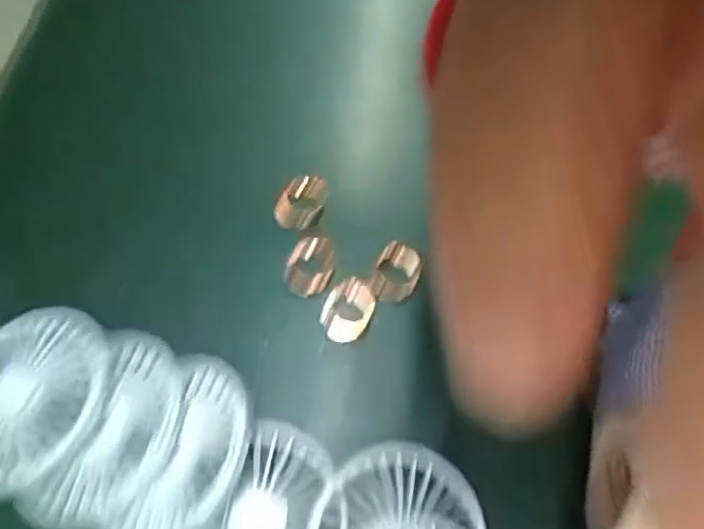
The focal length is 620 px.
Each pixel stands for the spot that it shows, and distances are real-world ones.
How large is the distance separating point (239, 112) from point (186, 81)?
0.093 meters

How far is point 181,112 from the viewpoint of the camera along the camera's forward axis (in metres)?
0.923

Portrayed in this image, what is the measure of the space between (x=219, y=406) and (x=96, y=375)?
0.211ft

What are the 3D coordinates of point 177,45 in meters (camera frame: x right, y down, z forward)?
(-0.226, -0.283, 0.805)

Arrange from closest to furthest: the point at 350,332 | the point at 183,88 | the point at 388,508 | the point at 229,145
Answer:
the point at 388,508 → the point at 350,332 → the point at 183,88 → the point at 229,145

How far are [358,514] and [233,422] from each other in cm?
7.2

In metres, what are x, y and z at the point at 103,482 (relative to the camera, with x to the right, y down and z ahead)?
(-0.115, 0.101, 0.289)

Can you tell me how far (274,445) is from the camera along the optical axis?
31.5 centimetres

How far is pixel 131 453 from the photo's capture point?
296 mm

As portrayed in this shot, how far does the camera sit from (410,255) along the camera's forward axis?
361 millimetres

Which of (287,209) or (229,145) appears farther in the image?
(229,145)

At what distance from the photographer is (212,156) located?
0.986 m

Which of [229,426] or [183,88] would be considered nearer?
[229,426]

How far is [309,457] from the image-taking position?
1.025 feet

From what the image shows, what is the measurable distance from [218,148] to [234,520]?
0.760 metres

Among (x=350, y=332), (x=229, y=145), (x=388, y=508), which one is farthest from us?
(x=229, y=145)

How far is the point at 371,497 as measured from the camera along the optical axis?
0.295 m

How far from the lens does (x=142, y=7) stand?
0.757 metres

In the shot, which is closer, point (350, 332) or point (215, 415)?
point (215, 415)

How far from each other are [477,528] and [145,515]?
0.157m

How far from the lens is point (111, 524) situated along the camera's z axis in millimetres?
281

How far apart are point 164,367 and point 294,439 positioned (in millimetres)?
75

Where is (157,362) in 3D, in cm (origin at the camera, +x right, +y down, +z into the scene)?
(-9.9, 5.0, 31.6)
